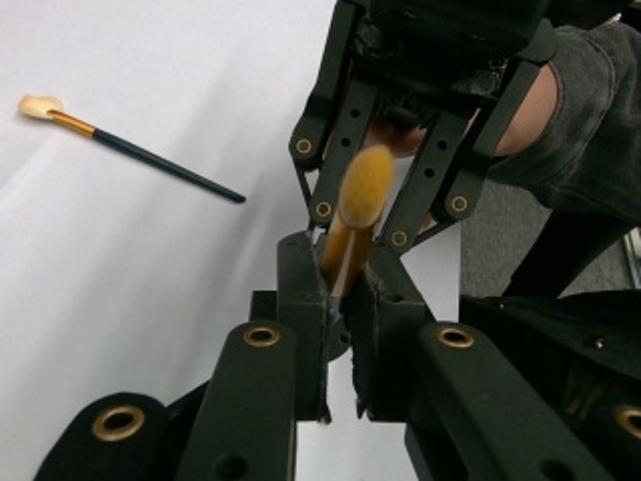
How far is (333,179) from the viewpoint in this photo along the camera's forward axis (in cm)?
15.4

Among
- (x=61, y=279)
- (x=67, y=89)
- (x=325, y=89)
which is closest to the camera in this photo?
(x=325, y=89)

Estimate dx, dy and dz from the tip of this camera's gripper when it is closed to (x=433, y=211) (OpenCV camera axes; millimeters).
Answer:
(38, -18, 45)

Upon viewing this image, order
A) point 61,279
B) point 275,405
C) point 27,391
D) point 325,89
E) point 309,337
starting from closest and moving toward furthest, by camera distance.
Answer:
point 275,405, point 309,337, point 325,89, point 27,391, point 61,279

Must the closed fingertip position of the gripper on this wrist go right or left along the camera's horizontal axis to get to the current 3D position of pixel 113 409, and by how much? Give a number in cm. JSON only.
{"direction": "left", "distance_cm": 3.0}

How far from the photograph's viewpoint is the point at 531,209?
4.477ft

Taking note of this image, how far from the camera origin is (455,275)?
0.289 m

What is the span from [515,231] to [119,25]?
3.960 ft

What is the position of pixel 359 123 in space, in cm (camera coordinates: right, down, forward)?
(1.4, -4.2, 15.6)

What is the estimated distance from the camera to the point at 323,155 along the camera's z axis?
0.534 ft

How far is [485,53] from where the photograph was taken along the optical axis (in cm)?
14.0

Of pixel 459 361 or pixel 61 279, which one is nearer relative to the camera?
pixel 459 361

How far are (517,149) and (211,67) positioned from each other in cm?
23.7

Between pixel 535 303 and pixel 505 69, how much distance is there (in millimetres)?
318

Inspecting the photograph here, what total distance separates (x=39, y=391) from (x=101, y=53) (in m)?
0.256

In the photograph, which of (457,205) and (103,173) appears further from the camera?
(103,173)

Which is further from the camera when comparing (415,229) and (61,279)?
(61,279)

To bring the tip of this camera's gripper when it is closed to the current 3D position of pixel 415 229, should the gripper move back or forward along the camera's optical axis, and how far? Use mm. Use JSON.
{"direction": "forward", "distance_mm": 40}

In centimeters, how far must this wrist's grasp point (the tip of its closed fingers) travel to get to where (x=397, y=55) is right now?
8.2

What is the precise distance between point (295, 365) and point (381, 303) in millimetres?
21

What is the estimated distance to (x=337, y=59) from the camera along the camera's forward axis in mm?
152

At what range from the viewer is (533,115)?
23.0cm

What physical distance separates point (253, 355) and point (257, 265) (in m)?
0.190

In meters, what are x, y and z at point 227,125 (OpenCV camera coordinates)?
(-0.068, -0.084, 0.312)

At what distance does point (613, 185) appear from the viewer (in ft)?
0.927

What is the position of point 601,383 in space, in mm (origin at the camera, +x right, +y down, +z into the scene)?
(207, 106, 333)

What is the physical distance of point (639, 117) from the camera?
0.263 meters
